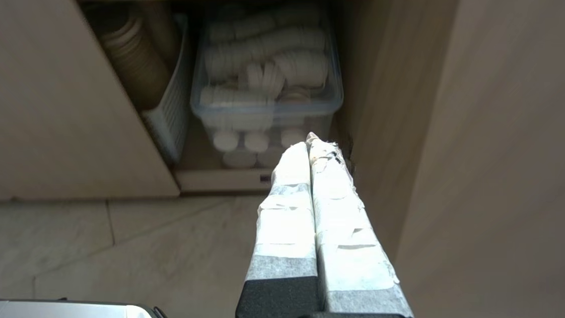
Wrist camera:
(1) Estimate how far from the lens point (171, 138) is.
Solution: ~29.9in
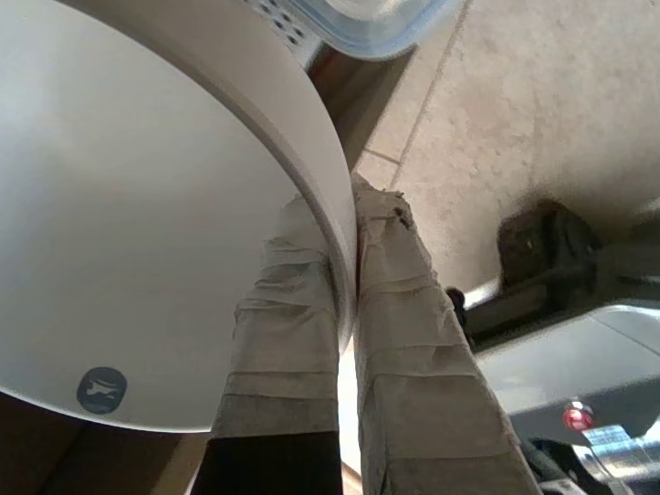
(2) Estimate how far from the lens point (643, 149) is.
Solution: ~26.6in
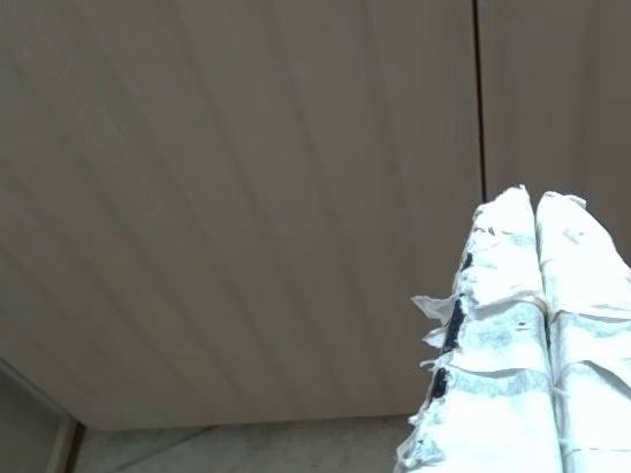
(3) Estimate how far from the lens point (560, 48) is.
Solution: ~14.6in
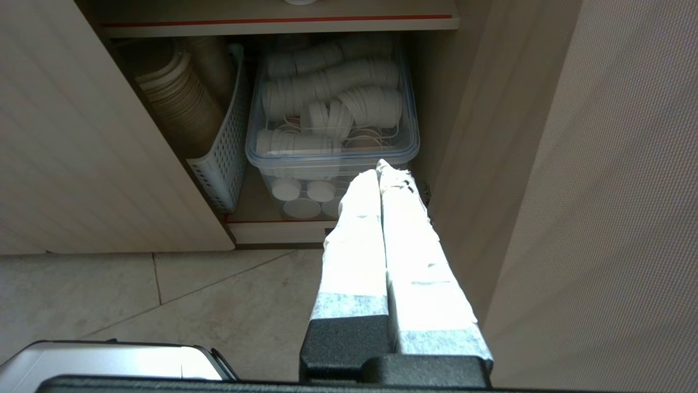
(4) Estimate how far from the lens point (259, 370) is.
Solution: ~27.6in
